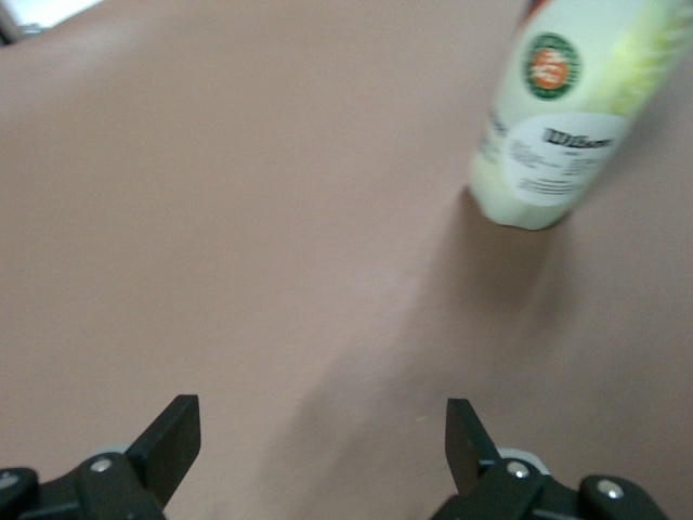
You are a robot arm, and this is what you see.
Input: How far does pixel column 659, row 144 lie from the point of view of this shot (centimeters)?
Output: approx. 33.0 centimeters
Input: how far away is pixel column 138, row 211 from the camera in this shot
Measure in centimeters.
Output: approx. 29.8 centimeters
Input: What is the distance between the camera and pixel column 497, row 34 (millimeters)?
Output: approx. 405 millimeters
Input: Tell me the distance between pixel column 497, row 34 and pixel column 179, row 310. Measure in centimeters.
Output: approx. 38.3 centimeters
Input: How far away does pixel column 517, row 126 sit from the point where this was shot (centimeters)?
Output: approx. 22.9 centimeters
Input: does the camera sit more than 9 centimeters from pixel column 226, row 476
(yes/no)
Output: yes
